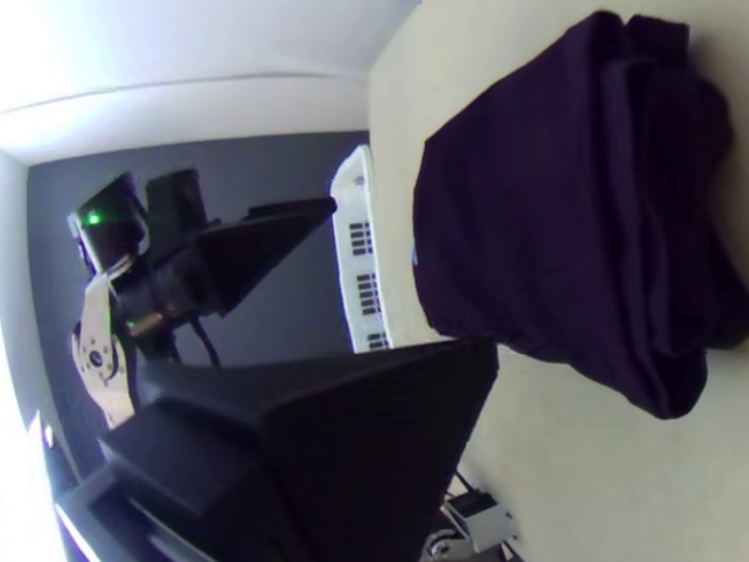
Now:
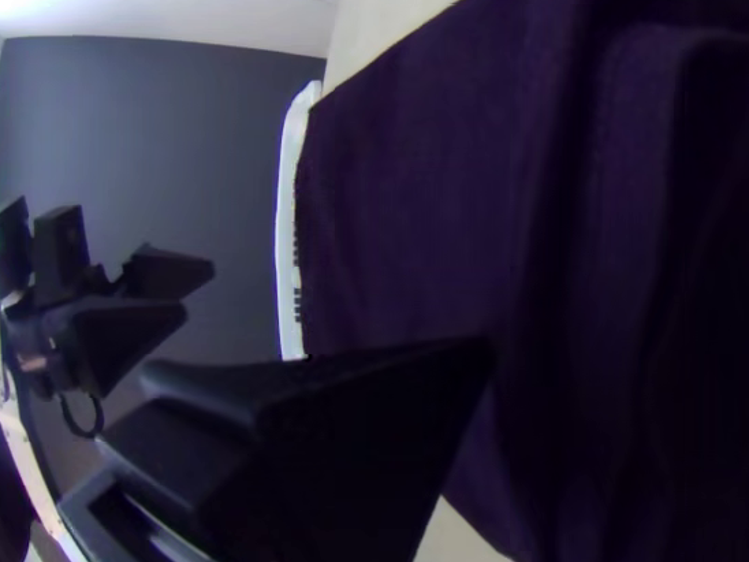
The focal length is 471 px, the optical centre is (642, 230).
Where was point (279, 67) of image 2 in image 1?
[311, 146]
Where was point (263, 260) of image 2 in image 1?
[331, 323]
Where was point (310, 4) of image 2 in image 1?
[335, 84]
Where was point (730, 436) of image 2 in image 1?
[686, 214]
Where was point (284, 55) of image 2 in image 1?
[314, 134]
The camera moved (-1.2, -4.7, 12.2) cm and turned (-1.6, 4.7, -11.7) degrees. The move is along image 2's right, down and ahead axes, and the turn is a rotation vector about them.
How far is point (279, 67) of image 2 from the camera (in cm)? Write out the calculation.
Match in image 1: (311, 146)
Lens distortion: too large to triangulate
Depth ≈ 110.8 cm
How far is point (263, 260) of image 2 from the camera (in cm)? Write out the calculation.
Match in image 1: (331, 323)
Lens distortion: too large to triangulate
Depth ≈ 113.3 cm
